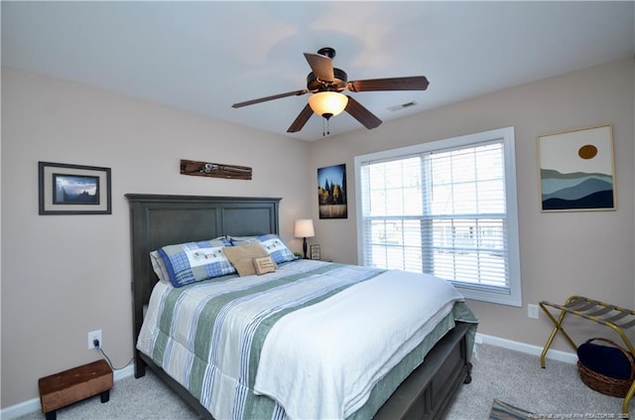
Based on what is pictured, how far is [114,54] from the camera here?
2.02 metres

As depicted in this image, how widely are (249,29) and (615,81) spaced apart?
9.49 feet

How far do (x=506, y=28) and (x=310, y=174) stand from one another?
10.1ft

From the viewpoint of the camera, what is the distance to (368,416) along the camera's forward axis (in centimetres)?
130

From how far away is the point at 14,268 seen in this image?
6.79 ft

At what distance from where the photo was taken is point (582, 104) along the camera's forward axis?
245 centimetres

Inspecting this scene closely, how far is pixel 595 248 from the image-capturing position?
2416mm

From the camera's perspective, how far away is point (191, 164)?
3.10m

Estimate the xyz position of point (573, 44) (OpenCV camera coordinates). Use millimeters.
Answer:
(1851, -1196, 2061)

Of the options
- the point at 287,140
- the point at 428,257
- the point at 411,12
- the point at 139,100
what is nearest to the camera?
the point at 411,12

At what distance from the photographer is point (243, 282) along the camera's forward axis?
2.36 metres

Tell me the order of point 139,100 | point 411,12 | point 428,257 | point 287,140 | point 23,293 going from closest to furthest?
1. point 411,12
2. point 23,293
3. point 139,100
4. point 428,257
5. point 287,140

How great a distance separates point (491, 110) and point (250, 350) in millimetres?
3093

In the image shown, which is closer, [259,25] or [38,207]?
[259,25]

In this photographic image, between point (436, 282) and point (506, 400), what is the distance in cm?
93

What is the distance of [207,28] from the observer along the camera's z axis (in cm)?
177

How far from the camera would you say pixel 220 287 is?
7.30 feet

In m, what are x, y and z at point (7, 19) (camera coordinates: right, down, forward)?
(-1.77, -1.09, 1.63)

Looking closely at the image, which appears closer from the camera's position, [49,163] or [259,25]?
[259,25]

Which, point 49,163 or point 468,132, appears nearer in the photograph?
point 49,163

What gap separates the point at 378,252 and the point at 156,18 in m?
3.26

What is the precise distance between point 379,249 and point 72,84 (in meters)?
3.57

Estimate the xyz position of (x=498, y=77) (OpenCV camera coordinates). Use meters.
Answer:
(1.62, -1.18, 2.56)
